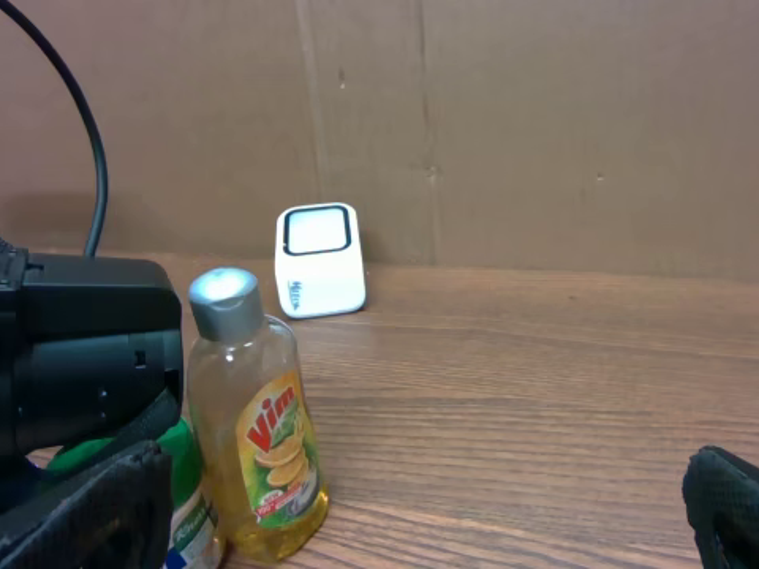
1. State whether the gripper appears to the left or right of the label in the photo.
right
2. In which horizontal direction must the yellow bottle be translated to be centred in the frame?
right
